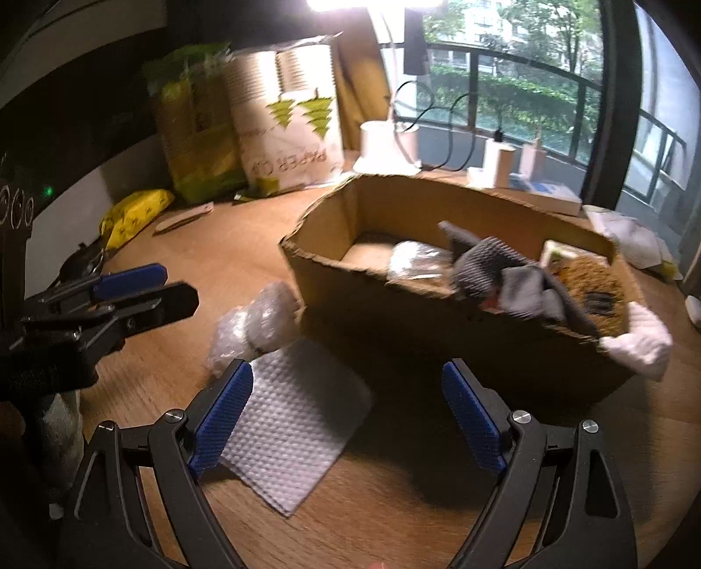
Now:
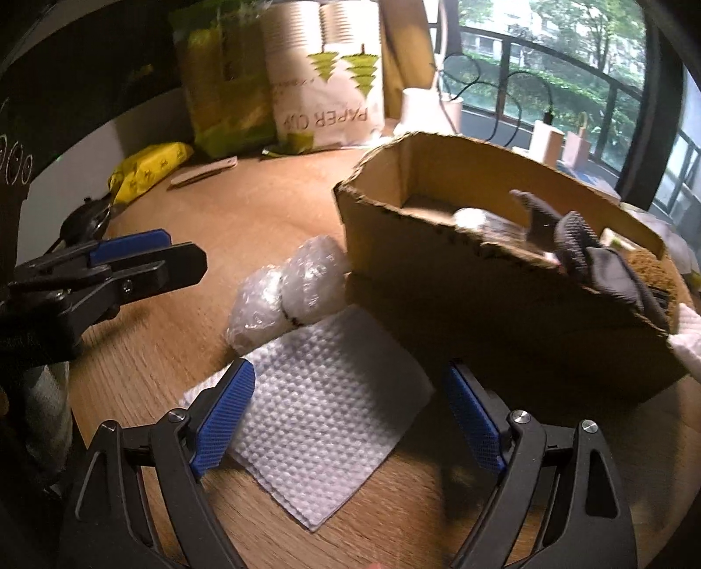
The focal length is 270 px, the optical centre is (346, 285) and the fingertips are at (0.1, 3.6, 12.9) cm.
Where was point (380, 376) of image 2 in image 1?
[329, 390]
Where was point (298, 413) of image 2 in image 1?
[267, 421]
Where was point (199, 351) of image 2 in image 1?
[186, 378]
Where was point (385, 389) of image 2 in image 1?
[334, 400]
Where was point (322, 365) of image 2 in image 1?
[283, 382]
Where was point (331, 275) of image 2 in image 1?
[283, 314]
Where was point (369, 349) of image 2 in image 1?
[319, 369]
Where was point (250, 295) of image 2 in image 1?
[223, 331]
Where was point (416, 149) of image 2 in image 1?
[360, 191]
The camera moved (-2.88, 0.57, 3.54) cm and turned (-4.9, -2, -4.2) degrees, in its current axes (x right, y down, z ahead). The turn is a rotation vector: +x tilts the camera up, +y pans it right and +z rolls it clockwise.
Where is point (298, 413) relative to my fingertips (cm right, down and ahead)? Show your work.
Match in image 1: (267, 421)
Lens distortion: too large to triangulate
Depth: about 11.3 cm
Right of the camera: about -2.2 cm
Down from the camera: about 5.9 cm
Offset = (right, down, depth) - fingertips = (-2.2, 5.9, 11.3) - (0.1, 3.6, 12.9) = (-2.3, 2.3, -1.6) cm
Between the fingers? maybe
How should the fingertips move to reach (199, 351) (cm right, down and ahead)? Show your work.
Match in image 1: (186, 378)
Lens distortion: too large to triangulate
Depth: about 14.8 cm
Right of the camera: about -9.2 cm
Down from the camera: about 4.1 cm
Offset = (right, down, depth) - fingertips = (-9.2, 4.1, 14.8) - (0.1, 3.6, 12.9) = (-9.3, 0.5, 1.9) cm
Between the fingers? no
